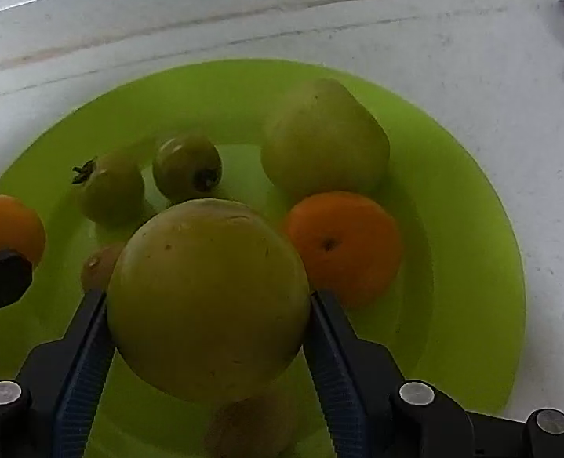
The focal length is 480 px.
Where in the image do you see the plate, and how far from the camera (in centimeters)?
(461, 337), 15.5 centimeters

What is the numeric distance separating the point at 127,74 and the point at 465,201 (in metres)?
0.20

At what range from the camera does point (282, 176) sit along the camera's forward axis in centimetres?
18.0

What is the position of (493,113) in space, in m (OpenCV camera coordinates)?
(0.114, -0.057, 0.234)

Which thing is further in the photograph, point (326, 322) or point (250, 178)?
point (250, 178)

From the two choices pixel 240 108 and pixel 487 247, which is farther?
pixel 240 108

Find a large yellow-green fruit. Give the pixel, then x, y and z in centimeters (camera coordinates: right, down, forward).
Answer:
(210, 298), at (-1.4, 1.4, 9.4)

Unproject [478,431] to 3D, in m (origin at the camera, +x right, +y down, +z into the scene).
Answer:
(0.036, 0.037, 0.077)

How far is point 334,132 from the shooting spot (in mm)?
166

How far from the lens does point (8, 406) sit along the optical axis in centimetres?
6.8

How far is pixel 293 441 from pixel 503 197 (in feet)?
0.46

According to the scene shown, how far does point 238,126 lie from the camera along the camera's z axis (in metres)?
0.22

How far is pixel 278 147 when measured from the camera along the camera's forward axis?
17.7 cm

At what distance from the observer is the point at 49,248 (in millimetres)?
183

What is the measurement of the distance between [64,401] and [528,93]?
0.873 ft

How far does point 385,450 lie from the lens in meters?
0.07

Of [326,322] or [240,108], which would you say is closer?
[326,322]

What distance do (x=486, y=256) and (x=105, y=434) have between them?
14.7 centimetres

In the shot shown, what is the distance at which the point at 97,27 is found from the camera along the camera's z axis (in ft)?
0.88

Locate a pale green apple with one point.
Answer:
(324,137)

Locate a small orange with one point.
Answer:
[343,247]
